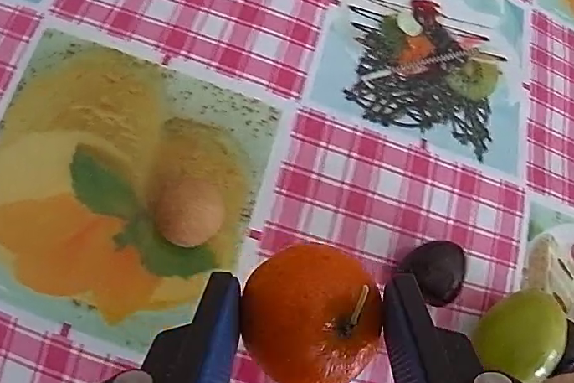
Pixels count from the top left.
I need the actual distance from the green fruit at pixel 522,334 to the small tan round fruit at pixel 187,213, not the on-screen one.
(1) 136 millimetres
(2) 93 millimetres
1
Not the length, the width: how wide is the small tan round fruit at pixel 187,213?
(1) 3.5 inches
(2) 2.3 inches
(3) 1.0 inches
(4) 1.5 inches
3
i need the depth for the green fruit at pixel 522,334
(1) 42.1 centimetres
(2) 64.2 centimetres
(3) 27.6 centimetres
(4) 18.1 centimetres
4
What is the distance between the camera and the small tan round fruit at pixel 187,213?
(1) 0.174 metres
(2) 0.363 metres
1
